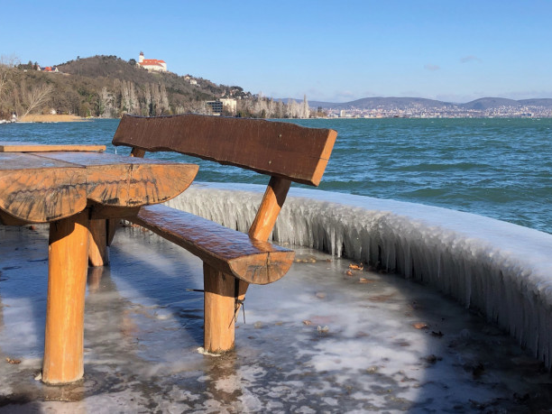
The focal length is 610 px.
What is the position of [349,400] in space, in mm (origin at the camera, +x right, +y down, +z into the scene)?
(277, 728, 2315)

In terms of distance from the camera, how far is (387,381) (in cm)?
250

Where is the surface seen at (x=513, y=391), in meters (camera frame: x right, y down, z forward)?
(0.93, 0.72, 2.39)

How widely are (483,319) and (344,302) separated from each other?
79 cm

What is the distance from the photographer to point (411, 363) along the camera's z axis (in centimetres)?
267

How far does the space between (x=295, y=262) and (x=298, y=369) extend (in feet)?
6.64

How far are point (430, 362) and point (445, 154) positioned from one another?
3046 cm

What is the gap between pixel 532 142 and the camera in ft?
133

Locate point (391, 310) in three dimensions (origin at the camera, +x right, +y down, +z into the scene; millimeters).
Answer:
(644, 580, 3434)

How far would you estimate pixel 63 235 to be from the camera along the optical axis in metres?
2.37

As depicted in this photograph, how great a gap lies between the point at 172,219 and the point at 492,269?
1.65 metres

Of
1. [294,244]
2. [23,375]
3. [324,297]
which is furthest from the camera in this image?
[294,244]

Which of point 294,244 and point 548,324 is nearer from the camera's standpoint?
point 548,324

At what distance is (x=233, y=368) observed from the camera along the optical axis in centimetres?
262

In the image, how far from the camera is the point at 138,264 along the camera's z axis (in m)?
4.59

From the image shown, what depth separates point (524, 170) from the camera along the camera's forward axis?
23.3 m

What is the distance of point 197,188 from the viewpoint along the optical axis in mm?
5927

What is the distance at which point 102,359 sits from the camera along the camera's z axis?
2.74m

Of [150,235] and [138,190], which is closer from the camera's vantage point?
[138,190]

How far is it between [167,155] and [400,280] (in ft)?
98.8

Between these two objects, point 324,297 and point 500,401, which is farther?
point 324,297

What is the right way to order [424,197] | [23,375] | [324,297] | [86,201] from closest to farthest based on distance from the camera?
[86,201] → [23,375] → [324,297] → [424,197]

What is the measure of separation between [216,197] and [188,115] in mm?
2180
